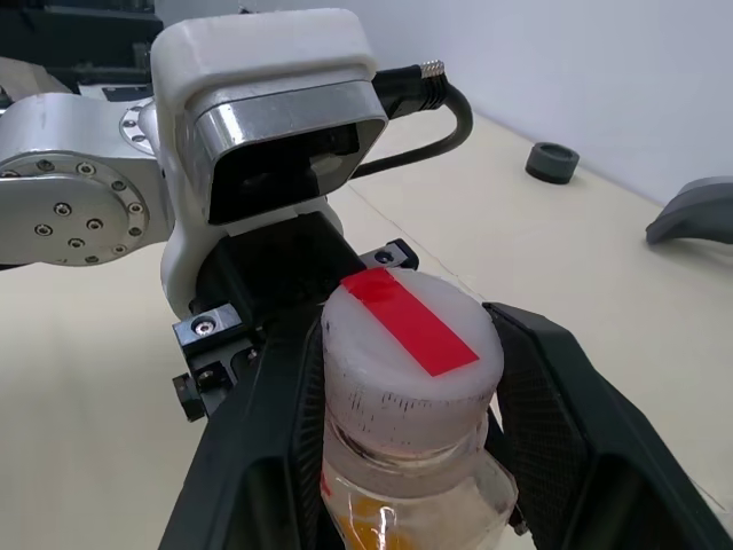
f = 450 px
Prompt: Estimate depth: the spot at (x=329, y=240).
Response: about 0.144 m

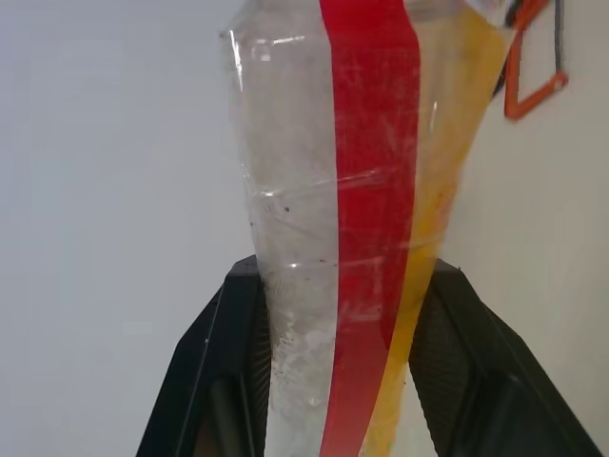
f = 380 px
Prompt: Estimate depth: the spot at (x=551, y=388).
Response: about 0.063 m

